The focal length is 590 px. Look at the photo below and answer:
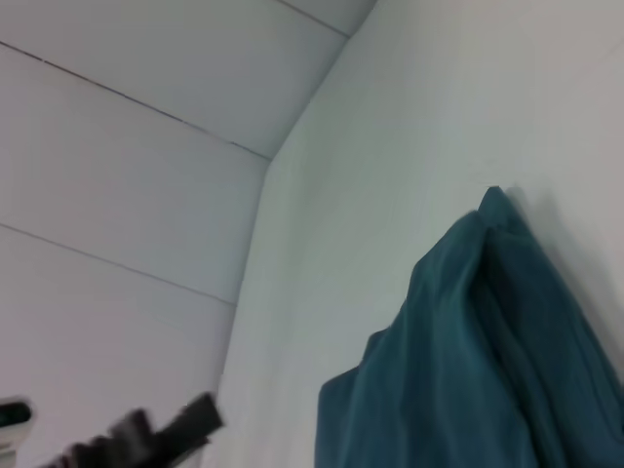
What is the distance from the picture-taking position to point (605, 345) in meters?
0.305

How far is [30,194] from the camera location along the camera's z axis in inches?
42.03

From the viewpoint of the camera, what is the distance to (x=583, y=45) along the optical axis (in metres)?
0.423

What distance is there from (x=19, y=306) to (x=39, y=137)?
345 millimetres

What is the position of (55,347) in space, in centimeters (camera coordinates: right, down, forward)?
(-42.2, 17.9, 95.8)

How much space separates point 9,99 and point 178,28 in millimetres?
353

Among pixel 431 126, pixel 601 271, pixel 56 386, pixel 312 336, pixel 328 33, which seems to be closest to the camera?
pixel 601 271

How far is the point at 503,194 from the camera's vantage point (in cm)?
43.1

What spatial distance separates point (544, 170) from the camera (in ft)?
1.348

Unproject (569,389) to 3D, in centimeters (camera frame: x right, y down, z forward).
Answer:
(12.4, 7.6, 29.4)

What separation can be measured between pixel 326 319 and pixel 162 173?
0.665 meters

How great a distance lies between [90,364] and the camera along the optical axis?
0.970m

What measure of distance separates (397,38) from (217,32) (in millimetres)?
420

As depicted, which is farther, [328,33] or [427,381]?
[328,33]

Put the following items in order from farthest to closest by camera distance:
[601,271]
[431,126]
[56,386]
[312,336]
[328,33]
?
[328,33], [56,386], [312,336], [431,126], [601,271]

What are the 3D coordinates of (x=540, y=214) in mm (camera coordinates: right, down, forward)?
(148, -15, 396)

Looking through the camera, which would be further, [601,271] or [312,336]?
[312,336]

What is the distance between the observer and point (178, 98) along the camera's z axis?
125.1 cm

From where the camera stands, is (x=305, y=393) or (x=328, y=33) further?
(x=328, y=33)

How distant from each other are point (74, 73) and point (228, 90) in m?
0.313

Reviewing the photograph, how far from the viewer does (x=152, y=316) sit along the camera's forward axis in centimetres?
105.9

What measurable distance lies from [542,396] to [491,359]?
0.029m

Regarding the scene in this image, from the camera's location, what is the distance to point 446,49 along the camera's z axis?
0.657 m
